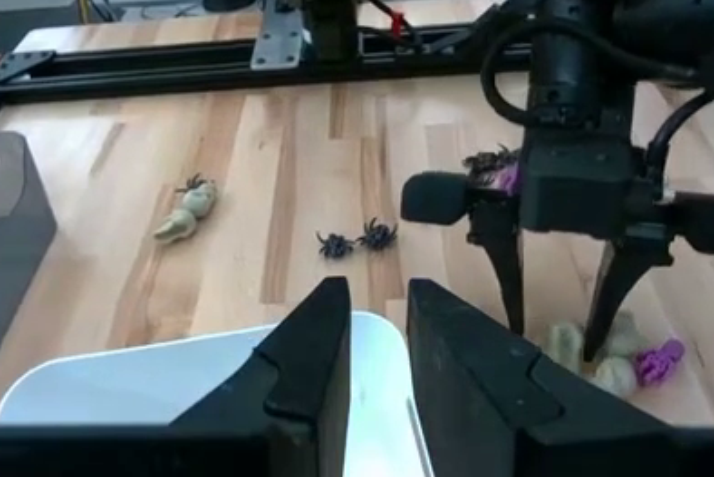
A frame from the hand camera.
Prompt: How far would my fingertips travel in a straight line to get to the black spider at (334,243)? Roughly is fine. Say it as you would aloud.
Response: thirty-three centimetres

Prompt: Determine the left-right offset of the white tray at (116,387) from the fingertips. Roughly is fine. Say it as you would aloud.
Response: twelve centimetres to the left

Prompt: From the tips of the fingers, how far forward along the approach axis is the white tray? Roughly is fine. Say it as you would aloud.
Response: sixteen centimetres

